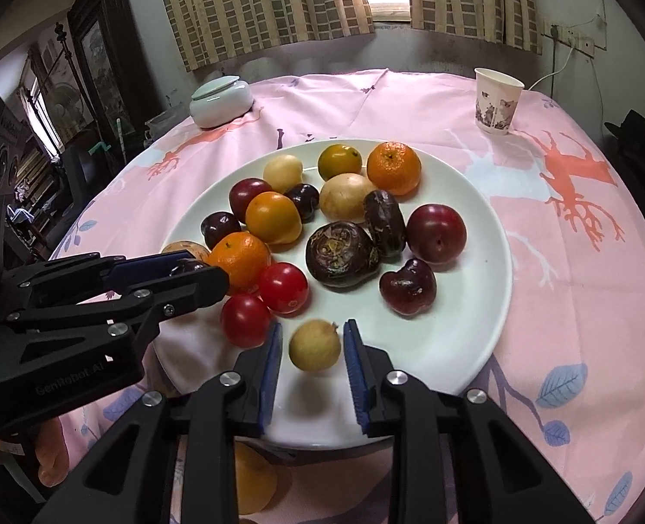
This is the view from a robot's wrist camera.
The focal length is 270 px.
sensor-to-point <329, 33> distance: 70.0 cm.
sensor-to-point <142, 94> distance: 108.9 cm.
sensor-to-point <364, 196> distance: 18.7 cm.
sensor-to-point <198, 359> distance: 14.9 cm.
sensor-to-point <446, 107> distance: 34.0 cm.
sensor-to-point <192, 197> distance: 29.4 cm.
point <259, 378> camera depth: 8.1 cm.
